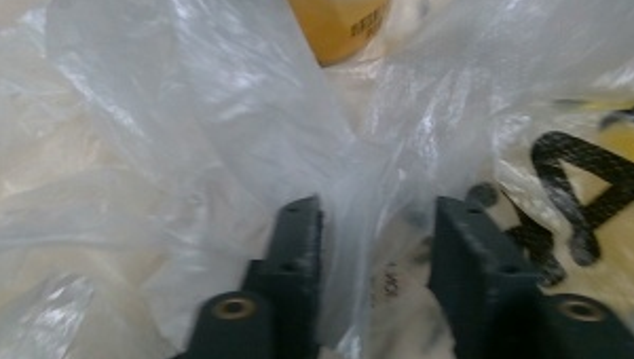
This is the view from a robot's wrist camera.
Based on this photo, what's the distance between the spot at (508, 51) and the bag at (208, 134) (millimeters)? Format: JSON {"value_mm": 85}
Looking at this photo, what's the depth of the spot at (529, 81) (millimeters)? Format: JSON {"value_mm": 125}
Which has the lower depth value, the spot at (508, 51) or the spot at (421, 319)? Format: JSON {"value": "spot at (421, 319)"}
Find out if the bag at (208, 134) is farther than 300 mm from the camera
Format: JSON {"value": false}
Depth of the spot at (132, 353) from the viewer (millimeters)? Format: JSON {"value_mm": 98}
